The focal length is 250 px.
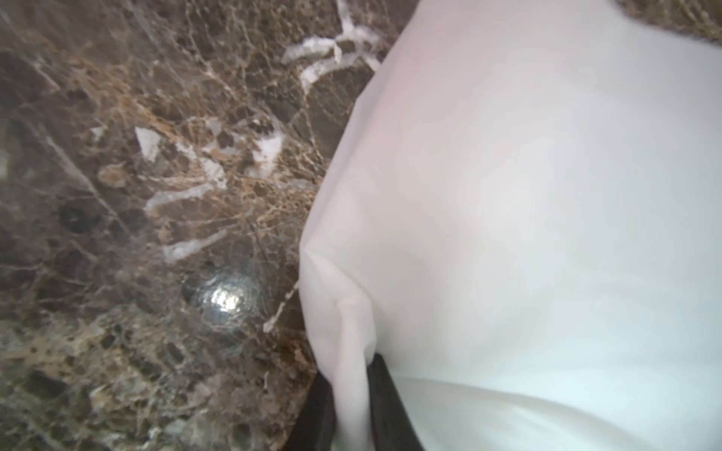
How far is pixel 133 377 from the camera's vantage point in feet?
0.292

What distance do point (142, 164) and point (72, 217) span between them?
0.090 ft

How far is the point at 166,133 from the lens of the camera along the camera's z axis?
0.272 feet

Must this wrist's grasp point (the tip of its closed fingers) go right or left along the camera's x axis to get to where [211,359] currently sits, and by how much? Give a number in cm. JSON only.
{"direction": "left", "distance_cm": 5.2}

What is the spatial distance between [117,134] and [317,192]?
66 millimetres

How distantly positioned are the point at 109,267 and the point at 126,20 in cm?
7.4

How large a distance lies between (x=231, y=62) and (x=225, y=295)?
0.075 meters

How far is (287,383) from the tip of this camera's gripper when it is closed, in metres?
0.026

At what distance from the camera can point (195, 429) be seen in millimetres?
93

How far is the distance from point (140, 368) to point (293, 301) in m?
0.057

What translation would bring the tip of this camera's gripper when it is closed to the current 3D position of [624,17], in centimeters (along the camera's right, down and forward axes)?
(10.4, -12.5, 0.2)

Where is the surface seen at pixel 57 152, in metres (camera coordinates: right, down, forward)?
(-0.094, -0.021, 0.080)

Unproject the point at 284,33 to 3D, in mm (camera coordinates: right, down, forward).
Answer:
(-23, -60, 84)

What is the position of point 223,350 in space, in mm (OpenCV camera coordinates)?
(-47, 43, 92)

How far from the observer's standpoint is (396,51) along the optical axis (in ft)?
0.289

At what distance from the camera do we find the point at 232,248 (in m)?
0.089

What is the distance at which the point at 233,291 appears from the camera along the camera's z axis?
0.090 metres

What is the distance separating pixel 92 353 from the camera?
0.284 feet

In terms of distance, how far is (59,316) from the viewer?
0.084 meters

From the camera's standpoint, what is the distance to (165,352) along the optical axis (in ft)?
0.294

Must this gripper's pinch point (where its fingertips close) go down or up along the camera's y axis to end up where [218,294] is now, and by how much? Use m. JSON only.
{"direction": "up", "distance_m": 0.027}
